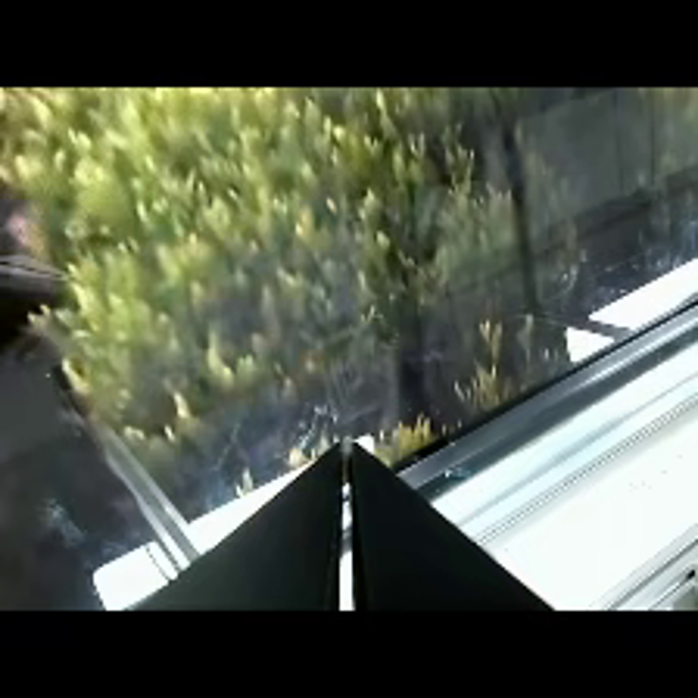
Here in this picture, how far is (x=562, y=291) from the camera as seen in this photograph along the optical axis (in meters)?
0.380

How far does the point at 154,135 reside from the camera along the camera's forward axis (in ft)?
0.859

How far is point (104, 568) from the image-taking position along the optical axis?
0.288 meters

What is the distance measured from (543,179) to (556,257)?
0.040m

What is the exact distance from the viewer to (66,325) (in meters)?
0.261

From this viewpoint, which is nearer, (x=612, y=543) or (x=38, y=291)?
(x=38, y=291)

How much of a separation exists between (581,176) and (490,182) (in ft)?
0.192

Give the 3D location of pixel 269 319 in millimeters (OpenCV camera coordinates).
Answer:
(-22, -17, 300)

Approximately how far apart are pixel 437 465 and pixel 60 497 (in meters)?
0.177

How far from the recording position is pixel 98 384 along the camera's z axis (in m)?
0.271

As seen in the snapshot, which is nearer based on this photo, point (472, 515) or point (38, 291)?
point (38, 291)

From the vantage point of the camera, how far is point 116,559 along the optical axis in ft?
0.948

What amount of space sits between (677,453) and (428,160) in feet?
0.860

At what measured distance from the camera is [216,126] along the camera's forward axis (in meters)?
0.272

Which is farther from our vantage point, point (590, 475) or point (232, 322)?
point (590, 475)

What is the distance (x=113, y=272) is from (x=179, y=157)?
0.156ft

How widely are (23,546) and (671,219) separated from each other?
36.0 centimetres

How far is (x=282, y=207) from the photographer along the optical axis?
0.958 feet

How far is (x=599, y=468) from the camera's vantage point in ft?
1.398

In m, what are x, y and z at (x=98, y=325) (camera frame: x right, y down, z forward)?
(-0.081, -0.012, 0.266)

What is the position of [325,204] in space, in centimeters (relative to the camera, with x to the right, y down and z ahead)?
(0.0, -6.3, 30.1)
